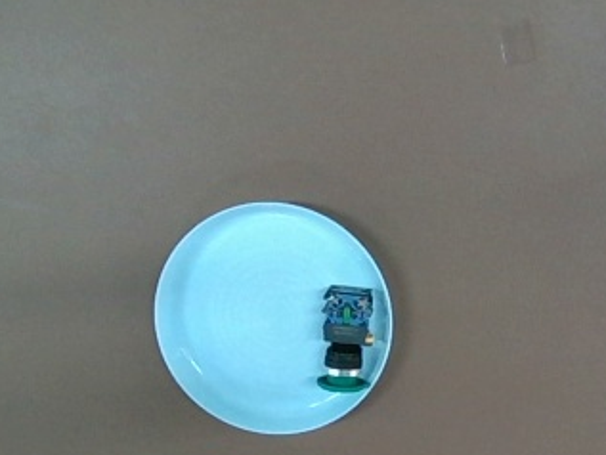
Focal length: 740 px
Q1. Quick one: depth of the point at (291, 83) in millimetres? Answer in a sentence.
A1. Measured from the camera, the point at (291, 83) is 569 mm away.

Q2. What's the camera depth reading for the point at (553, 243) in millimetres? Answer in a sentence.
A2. The camera's distance to the point at (553, 243) comes out to 543 mm.

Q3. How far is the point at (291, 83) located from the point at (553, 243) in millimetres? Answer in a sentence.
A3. Taking depth into account, the point at (291, 83) and the point at (553, 243) are 231 mm apart.

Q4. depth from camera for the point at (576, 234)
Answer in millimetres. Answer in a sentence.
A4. The estimated depth of the point at (576, 234) from the camera is 539 mm.

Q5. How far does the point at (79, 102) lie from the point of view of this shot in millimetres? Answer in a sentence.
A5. The camera sees the point at (79, 102) at a depth of 602 mm.

